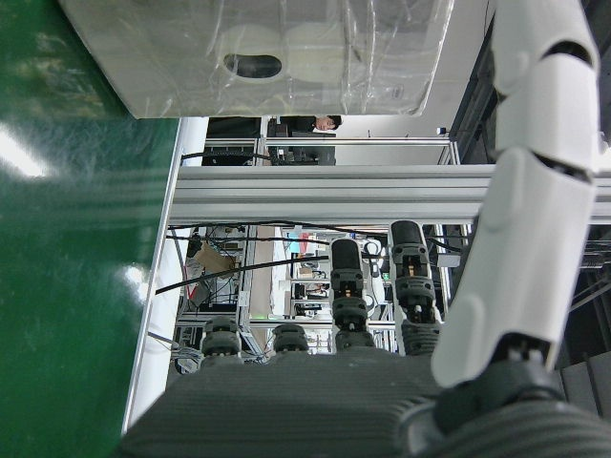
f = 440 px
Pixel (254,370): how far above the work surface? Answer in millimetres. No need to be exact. Its height is 90 millimeters.
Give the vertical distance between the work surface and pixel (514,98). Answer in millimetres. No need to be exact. It's 138 millimeters up.
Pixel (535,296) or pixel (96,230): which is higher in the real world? It's pixel (535,296).
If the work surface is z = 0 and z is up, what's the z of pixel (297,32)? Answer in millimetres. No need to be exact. Its height is 95 millimeters.
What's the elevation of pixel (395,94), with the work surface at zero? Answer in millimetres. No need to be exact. Its height is 143 millimeters.
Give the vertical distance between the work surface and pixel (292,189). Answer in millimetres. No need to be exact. It's 85 millimeters up.
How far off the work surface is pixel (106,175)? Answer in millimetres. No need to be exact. It's 0 millimeters up.
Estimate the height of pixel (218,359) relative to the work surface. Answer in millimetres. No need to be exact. Its height is 62 millimeters.
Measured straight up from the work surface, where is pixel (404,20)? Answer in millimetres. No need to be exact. It's 140 millimeters up.
